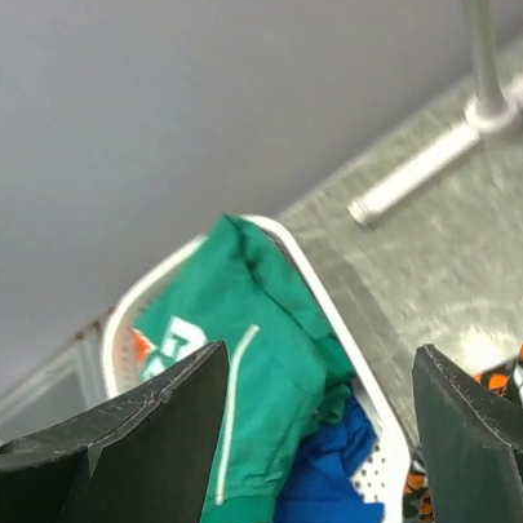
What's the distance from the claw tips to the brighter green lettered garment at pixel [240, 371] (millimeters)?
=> About 315 mm
